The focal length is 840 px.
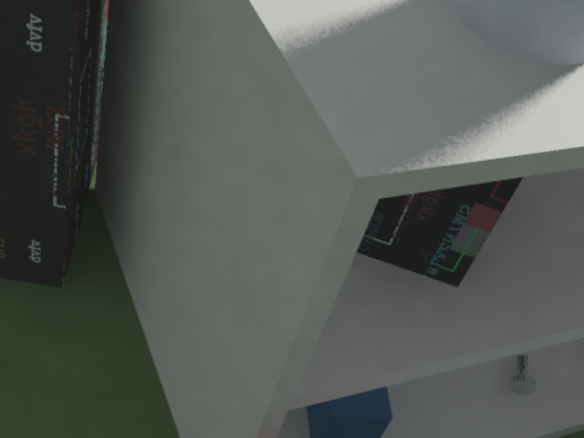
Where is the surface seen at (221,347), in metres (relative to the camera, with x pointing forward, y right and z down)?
(0.467, -0.040, 0.072)

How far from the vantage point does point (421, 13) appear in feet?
1.278

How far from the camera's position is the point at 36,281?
2.072 feet

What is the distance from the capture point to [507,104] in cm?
35.4

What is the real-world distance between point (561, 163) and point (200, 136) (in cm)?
18.8

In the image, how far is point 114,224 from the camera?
26.16 inches

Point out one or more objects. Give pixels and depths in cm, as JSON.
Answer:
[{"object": "bolt", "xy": [522, 377], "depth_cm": 64.0}]

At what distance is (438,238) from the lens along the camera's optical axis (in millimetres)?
472

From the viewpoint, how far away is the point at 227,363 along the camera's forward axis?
1.512ft

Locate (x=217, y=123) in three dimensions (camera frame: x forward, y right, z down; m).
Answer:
(0.422, -0.038, -0.048)

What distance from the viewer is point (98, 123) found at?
0.697m

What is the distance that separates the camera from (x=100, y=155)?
0.674 meters
